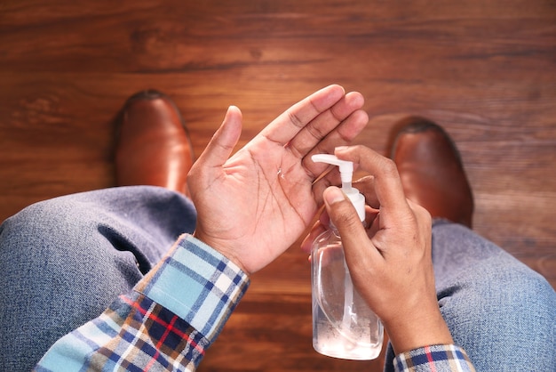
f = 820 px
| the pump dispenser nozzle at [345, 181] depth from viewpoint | 644 millimetres. |
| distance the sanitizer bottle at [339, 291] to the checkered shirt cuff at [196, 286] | 125 millimetres. |
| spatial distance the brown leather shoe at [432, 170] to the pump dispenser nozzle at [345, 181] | 397 millimetres. |
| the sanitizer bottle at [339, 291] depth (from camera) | 702 millimetres. |
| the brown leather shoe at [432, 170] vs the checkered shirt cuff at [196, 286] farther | The brown leather shoe. |
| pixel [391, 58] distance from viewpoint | 1023 millimetres. |
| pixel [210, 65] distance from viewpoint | 1035 millimetres. |
